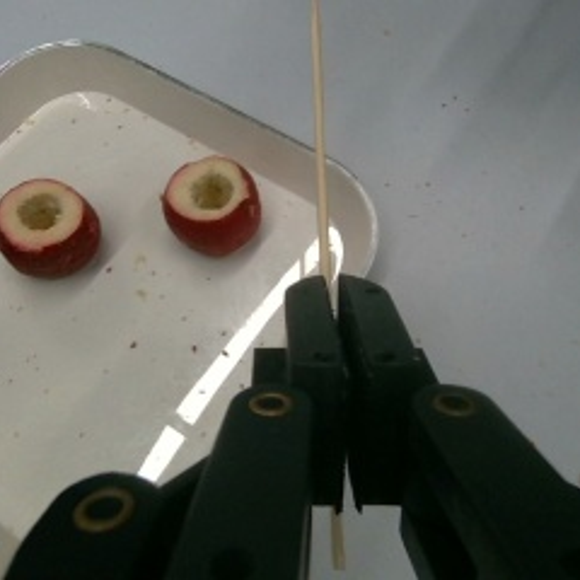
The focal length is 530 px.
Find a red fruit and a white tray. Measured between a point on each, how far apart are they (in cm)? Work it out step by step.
Red fruit: at (211, 199), depth ≈ 17.1 cm
White tray: at (83, 378), depth ≈ 15.8 cm
Gap across the image ≈ 6.7 cm
Depth gap = 17.1 − 15.8 = 1.3 cm
Distance = √(gap across the image² + depth gap²) = √(6.7² + 1.3²) = 6.8 cm
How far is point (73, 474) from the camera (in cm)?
14.7
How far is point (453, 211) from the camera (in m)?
0.184
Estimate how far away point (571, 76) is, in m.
0.209
